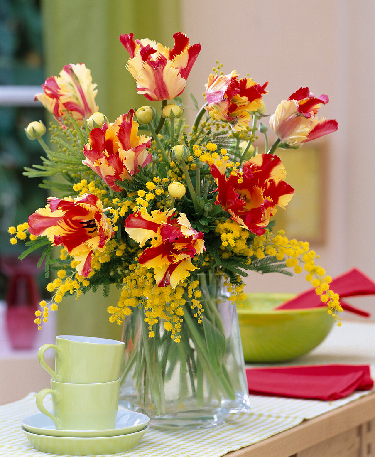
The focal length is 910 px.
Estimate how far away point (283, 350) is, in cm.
140.7
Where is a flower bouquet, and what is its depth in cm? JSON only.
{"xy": [170, 222], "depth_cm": 95.1}
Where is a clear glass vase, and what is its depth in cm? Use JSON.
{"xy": [187, 365], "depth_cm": 105.1}
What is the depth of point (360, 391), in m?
1.266
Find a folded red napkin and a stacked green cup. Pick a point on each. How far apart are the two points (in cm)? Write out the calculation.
Folded red napkin: pixel (309, 381), depth ≈ 128.2 cm
Stacked green cup: pixel (82, 382), depth ≈ 98.6 cm
Offset across the image ≈ 29.0 cm
Depth offset = 128.2 - 98.6 = 29.6 cm
Distance = √(offset across the image² + depth offset²) = √(29.0² + 29.6²) = 41.4 cm
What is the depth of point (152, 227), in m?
0.938
